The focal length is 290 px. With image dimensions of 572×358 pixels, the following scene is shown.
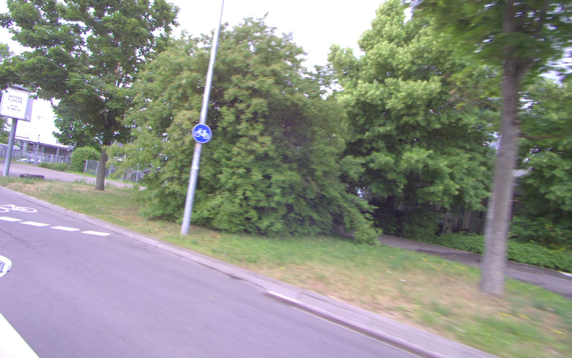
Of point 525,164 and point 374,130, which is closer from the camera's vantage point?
point 374,130

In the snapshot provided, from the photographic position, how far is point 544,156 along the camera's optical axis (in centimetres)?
1179

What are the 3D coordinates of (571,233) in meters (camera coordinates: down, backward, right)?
(1.70, -11.18, 10.81)

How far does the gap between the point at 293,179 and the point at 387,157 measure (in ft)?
16.4

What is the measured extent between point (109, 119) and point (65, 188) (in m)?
3.23

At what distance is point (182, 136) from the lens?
8.27 metres

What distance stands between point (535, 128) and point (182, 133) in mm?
7456

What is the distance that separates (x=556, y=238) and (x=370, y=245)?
7697 millimetres

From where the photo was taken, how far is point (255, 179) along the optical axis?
6849mm

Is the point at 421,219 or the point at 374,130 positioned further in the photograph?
the point at 421,219

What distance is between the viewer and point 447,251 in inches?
441

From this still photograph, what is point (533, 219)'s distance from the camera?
13075 millimetres

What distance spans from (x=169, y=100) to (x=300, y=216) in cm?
486

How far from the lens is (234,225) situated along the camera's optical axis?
7442mm

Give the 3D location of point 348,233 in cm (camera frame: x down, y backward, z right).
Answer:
(156, -1021, 213)

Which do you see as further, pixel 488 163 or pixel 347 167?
pixel 488 163

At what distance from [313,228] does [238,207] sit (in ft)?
9.28

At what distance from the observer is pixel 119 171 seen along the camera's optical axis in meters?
7.84

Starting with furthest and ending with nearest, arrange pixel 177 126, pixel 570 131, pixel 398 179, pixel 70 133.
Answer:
pixel 70 133
pixel 398 179
pixel 177 126
pixel 570 131

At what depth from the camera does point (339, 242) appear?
7814 millimetres

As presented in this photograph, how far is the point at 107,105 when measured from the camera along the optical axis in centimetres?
1003

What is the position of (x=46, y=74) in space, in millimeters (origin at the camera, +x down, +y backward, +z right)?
(-3530, -9602, -7871)

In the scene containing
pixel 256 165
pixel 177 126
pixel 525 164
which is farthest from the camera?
pixel 525 164
